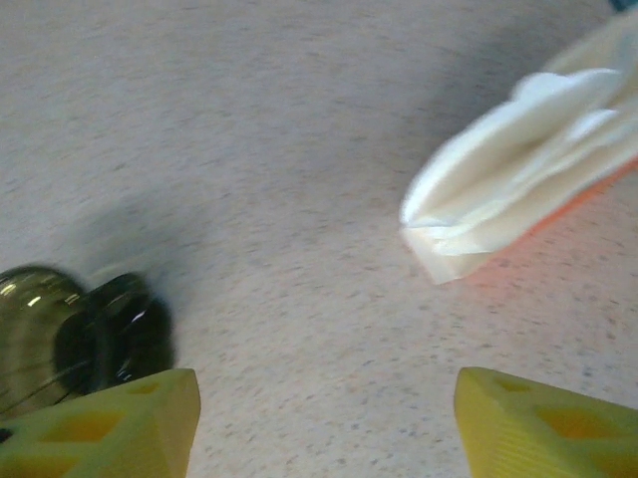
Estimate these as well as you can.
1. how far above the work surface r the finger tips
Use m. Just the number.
0.175
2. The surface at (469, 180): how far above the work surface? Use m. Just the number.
0.045
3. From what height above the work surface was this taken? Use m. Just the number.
0.272
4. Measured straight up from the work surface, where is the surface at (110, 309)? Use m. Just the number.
0.074
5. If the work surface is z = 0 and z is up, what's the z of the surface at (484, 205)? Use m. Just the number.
0.062
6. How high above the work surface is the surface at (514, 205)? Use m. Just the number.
0.070
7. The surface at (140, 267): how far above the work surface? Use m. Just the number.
0.000
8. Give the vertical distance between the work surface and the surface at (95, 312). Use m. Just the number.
0.082
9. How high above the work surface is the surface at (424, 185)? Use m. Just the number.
0.045
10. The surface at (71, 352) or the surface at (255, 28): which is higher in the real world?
surface at (71, 352)
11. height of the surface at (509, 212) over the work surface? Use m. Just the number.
0.066
